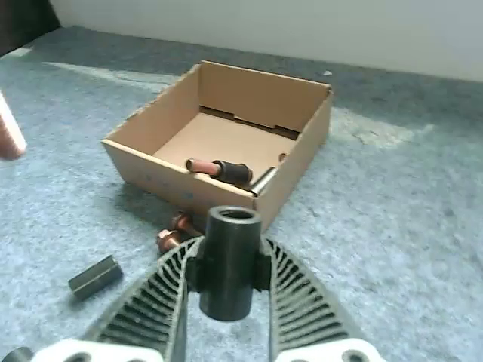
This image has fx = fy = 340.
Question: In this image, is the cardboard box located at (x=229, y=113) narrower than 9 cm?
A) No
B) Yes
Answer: A

